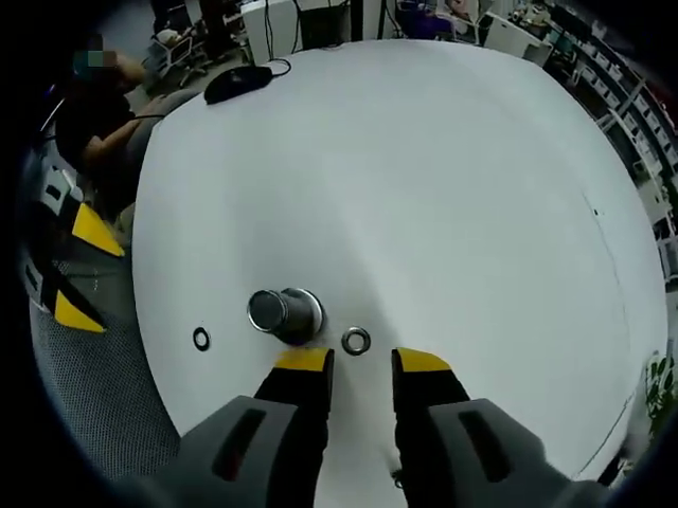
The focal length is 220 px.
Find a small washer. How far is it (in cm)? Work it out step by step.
Pixel: (354, 330)
Opposite edges: (341, 341), (370, 341)
Apparent size = 370 − 341 = 29 px
True size ≈ 2.0 cm
Depth = focal length × true size / apparent size = 220 × 2.0 / 29 = 15.2 cm
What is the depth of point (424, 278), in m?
0.16
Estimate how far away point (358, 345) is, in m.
0.14
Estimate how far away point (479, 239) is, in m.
0.17
